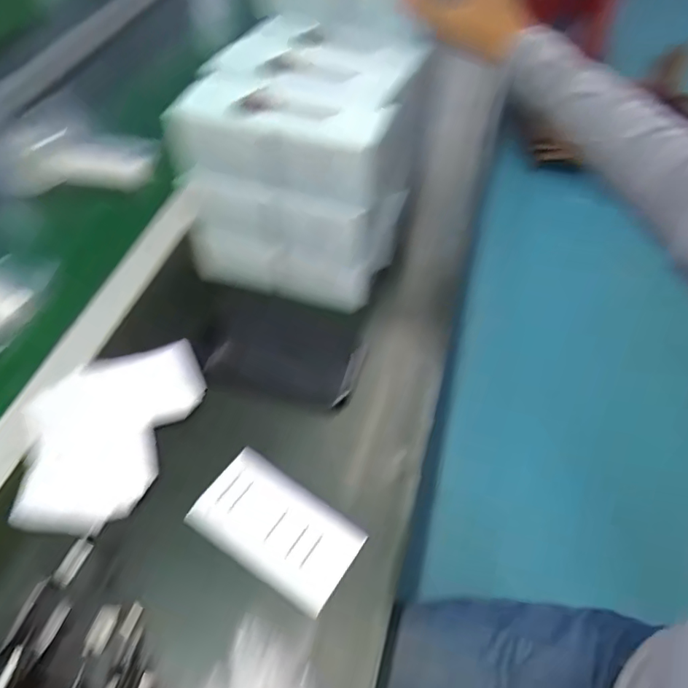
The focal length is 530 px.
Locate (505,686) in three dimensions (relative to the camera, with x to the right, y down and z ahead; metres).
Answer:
(0.135, 0.287, 0.441)

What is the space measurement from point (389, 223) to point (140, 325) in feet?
1.216

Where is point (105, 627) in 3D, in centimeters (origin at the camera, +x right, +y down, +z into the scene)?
(-15.4, 18.4, 34.0)

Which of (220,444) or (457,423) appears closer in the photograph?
(220,444)

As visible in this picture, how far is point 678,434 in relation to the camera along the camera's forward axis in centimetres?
63.2

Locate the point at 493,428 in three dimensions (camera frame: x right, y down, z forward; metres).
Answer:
(0.197, 0.111, 0.695)

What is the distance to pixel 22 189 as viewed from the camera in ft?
2.217

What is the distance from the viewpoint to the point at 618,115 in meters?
0.415

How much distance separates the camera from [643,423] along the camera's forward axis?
0.637 m

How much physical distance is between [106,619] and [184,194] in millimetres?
330

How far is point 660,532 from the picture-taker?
2.200 ft

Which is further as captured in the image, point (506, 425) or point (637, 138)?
point (506, 425)

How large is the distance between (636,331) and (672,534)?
0.285 meters

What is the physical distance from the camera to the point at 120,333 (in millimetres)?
705

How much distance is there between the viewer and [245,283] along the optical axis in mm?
529

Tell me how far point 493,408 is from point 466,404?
0.110 feet

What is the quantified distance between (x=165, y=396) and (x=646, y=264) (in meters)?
0.464

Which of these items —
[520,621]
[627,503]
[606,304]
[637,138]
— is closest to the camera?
[637,138]

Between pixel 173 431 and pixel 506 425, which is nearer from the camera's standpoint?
pixel 173 431

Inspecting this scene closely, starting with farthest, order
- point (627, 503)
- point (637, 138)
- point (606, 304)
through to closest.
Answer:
point (627, 503) → point (606, 304) → point (637, 138)

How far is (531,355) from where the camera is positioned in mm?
629

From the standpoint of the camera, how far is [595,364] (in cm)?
61.7

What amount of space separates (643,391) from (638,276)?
0.553 feet
